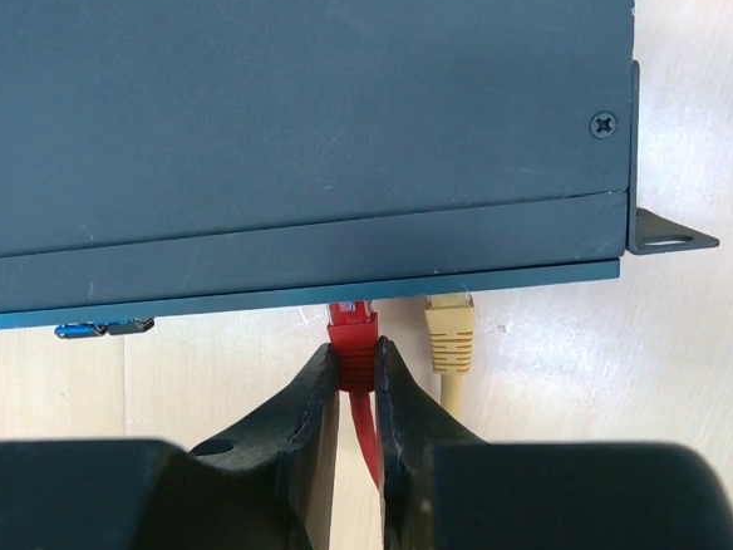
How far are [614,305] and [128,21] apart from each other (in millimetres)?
155

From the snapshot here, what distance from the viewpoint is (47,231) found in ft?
0.41

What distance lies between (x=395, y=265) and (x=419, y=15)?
54mm

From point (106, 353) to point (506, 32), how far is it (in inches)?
6.66

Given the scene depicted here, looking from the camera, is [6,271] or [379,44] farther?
[6,271]

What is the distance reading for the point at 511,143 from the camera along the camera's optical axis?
10.8 centimetres

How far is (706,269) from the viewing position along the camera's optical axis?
0.15 meters

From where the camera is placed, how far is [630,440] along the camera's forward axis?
0.17 meters

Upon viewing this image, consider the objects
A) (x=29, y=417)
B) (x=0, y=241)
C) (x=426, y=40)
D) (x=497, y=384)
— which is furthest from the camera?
(x=29, y=417)

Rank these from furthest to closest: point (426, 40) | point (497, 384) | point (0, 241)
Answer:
point (497, 384)
point (0, 241)
point (426, 40)

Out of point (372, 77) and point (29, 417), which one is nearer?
point (372, 77)

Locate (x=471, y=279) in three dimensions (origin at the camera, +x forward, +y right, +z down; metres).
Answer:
(0.119, 0.025, 0.001)

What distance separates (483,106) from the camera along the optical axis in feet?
0.35

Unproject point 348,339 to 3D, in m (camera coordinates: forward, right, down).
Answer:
(0.139, -0.005, 0.018)

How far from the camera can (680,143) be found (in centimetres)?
14.2

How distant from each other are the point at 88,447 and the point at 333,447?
8.9 cm

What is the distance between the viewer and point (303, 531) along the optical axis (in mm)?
72

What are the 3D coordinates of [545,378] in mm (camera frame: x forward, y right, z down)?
(168, 62, 36)

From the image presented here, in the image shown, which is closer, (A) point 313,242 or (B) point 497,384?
(A) point 313,242

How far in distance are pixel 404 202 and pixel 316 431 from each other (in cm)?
5.6

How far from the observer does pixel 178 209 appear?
0.12 metres

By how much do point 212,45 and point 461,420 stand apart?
0.14 m

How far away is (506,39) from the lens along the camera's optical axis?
10.1 centimetres
